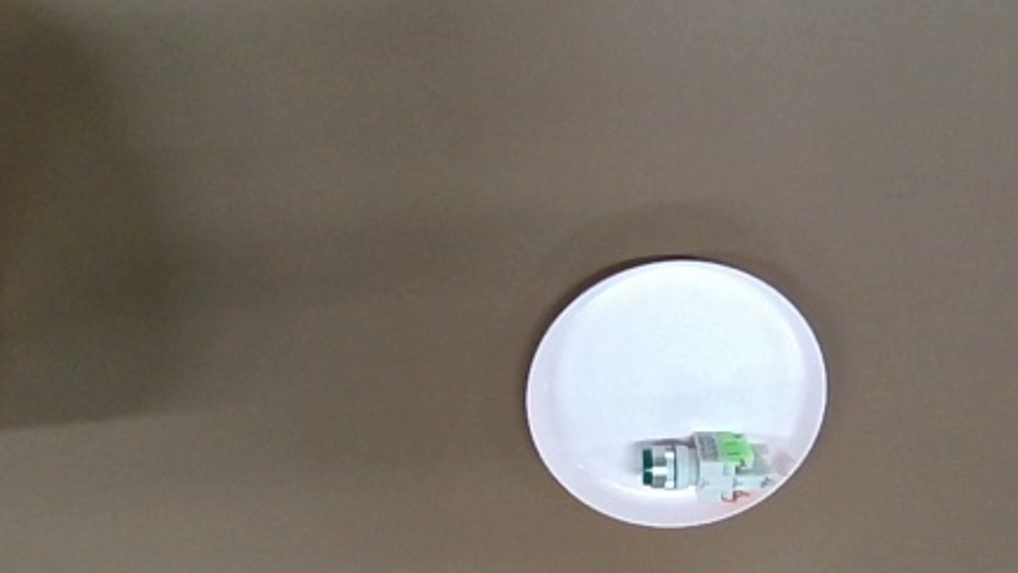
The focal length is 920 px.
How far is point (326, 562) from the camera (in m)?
0.621
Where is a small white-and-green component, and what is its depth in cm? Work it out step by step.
Pixel: (722, 465)
Endpoints: (642, 465), (769, 465)
Apparent size = 769 - 642 = 127 px
Physical size ~ 8.2 cm
Depth = focal length * physical size / apparent size = 920 * 8.2 / 127 = 59.4 cm
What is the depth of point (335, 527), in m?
0.610
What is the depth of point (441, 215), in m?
0.528
